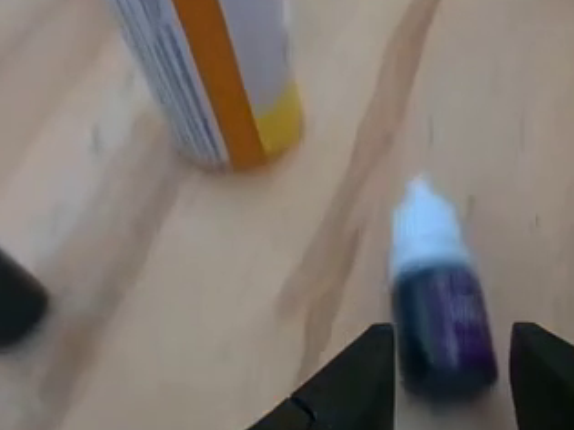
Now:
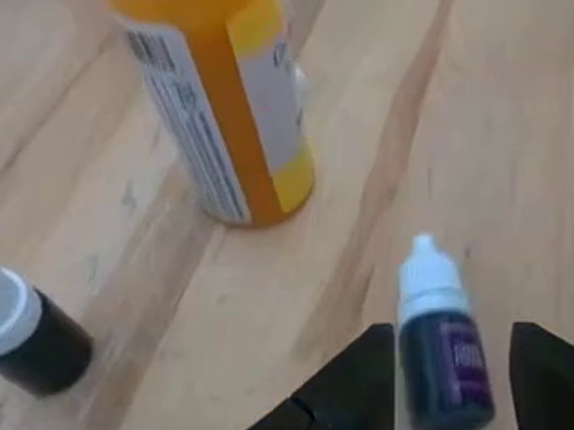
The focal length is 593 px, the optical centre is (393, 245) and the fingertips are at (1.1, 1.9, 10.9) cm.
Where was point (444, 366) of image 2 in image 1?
[442, 323]
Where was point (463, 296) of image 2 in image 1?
[464, 247]
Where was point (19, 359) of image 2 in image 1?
out of view
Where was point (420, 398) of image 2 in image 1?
[416, 356]
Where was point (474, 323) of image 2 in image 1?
[476, 276]
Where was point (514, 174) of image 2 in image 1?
[524, 120]
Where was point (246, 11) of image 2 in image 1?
out of view
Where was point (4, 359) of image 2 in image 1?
out of view
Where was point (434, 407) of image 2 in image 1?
[432, 366]
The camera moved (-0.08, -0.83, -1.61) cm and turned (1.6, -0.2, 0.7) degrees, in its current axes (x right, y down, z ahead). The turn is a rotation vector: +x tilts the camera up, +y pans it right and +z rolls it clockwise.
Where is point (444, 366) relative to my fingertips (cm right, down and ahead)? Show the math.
Same point in image 1: (442, 323)
Lens distortion: small
Corrected for the turn = (442, 323) rotated by (-1.6, 0.2, -0.7) degrees = (445, 339)
Parallax in y = 339 - 366 = -27 px
Pixels from centre = 339 - 245 = 94 px
Depth = (focal length · move down - pixels from centre · move ahead) / parallax = (593 · (-0.83) - 94 · (-1.61)) / (-27) = (-492.19 - (-151.34)) / (-27) = -340.85 / (-27) = 12.6 cm
Right of the camera = (x - centre x) · depth / focal length = (444 - 393) · 12.6 / 593 = 1.1 cm
Down from the camera = (y - centre y) · depth / focal length = (366 - 245) · 12.6 / 593 = 2.6 cm
From the fingertips = (right, down, depth) - fingertips = (1.1, 2.6, 12.6) - (1.1, 1.9, 10.9) = (0.0, 0.7, 1.7) cm
Between the fingers? maybe
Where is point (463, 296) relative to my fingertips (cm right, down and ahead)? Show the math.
Same point in image 1: (464, 247)
Lens distortion: small
Corrected for the turn = (464, 247) rotated by (-1.6, 0.2, -0.7) degrees = (466, 263)
Parallax in y = 263 - 296 = -33 px
Pixels from centre = 263 - 245 = 18 px
Depth = (focal length · move down - pixels from centre · move ahead) / parallax = (593 · (-0.83) - 18 · (-1.61)) / (-33) = (-492.19 - (-28.98)) / (-33) = -463.21 / (-33) = 14.0 cm
Right of the camera = (x - centre x) · depth / focal length = (463 - 393) · 14.0 / 593 = 1.7 cm
Down from the camera = (y - centre y) · depth / focal length = (296 - 245) · 14.0 / 593 = 1.2 cm
From the fingertips = (right, down, depth) - fingertips = (1.7, 1.2, 14.0) - (1.1, 1.9, 10.9) = (0.6, -0.7, 3.1) cm
Between the fingers? no
